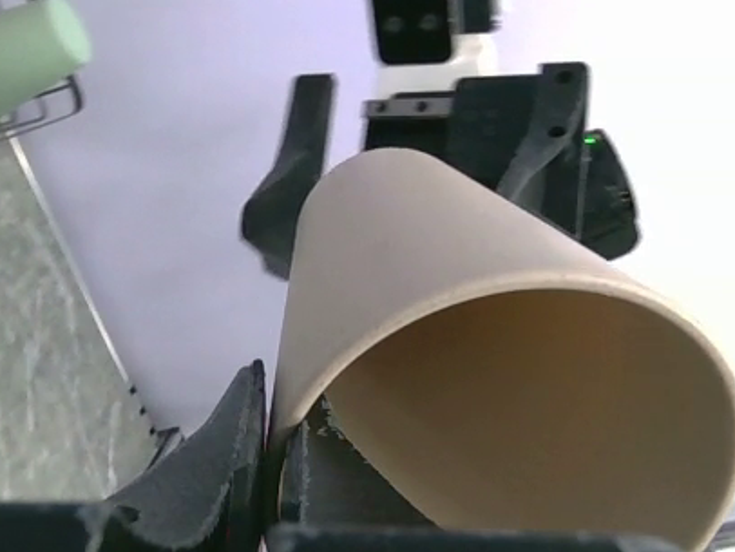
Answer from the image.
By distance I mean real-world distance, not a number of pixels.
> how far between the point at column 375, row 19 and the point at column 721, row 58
Approximately 0.547 metres.
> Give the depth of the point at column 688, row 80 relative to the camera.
Approximately 0.762 metres.
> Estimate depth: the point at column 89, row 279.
Approximately 0.816 metres.
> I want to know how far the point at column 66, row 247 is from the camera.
Approximately 0.770 metres.
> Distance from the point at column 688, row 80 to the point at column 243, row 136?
Approximately 0.472 metres.
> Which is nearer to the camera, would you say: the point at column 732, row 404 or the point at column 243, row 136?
The point at column 732, row 404.
